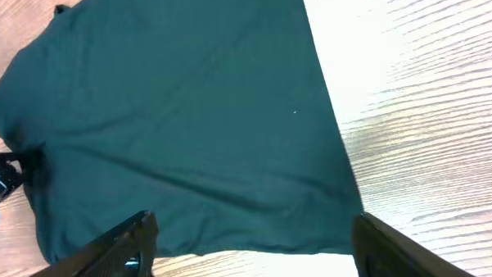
Prompt: Would moving the gripper 400 mm in its pointing direction leave it still before the garment located at [161, 95]? (yes/no)
Response: no

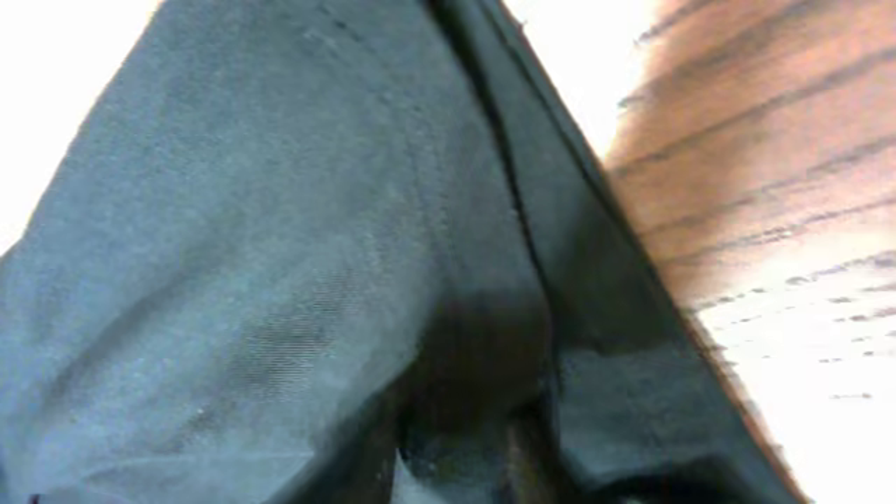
Prompt: Would moving the gripper 40 mm in its pointing direction leave it still before the garment located at [328, 279]? (yes/no)
Response: no

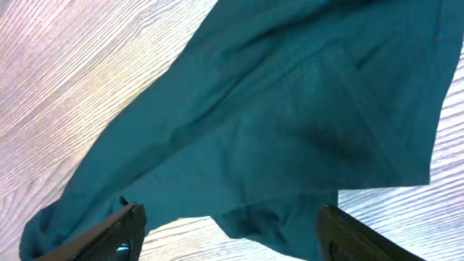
Prompt: Would moving the gripper 80 mm in its pointing direction leave it still before the garment located at [286, 116]? (yes/no)
Response: yes

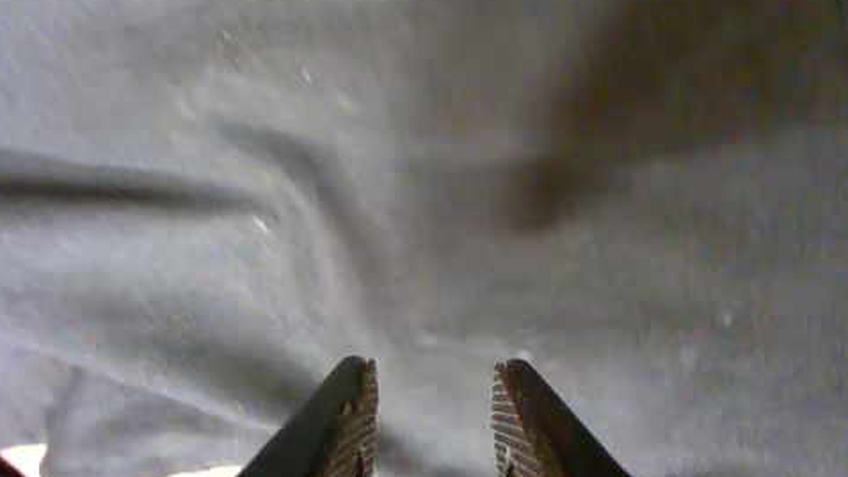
Prompt: Would moving the gripper 44 mm in its pointing direction leave it still before the garment located at [447, 116]? (yes/no)
Response: no

